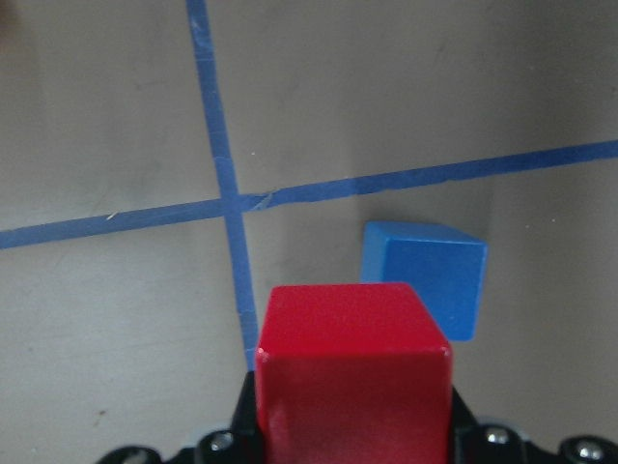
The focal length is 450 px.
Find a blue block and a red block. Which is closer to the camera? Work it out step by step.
Blue block: pixel (435, 258), depth: about 20.8 cm
Red block: pixel (352, 358), depth: about 11.9 cm
Comparison: 11.9 < 20.8
Answer: red block
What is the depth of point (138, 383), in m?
0.262
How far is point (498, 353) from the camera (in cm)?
27.3
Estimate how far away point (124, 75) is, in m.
0.232
